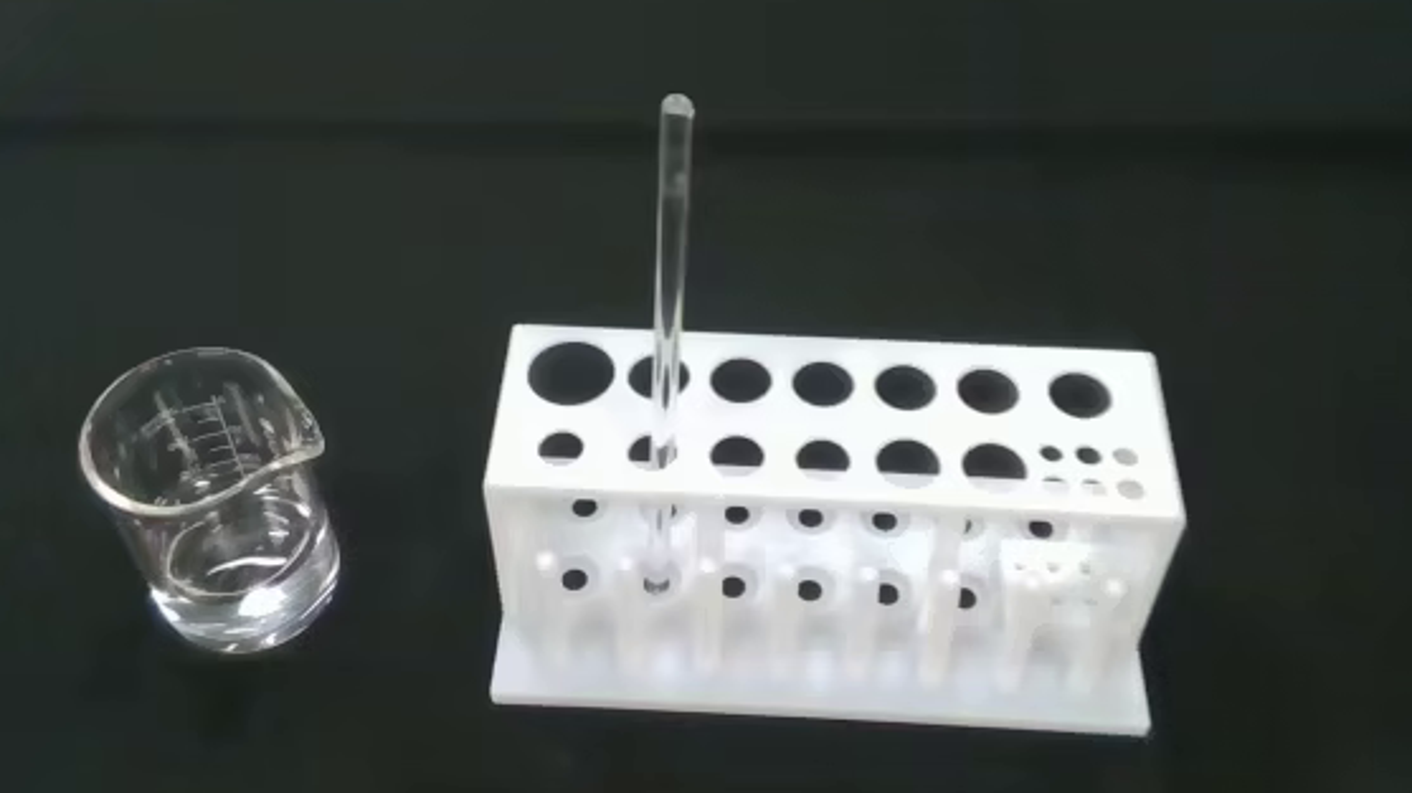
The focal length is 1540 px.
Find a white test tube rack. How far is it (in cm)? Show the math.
Pixel: (936, 540)
Edges: (488, 511), (1175, 545)
Span in the image = sqrt((1175 - 488)^2 + (545 - 511)^2) = 688 px
Physical span: about 22.6 cm
Distance = focal length * physical span / span in the image = 1540 * 22.6 / 688 = 50.6 cm
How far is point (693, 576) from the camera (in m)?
0.528
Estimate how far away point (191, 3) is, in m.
0.813
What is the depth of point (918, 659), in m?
0.551
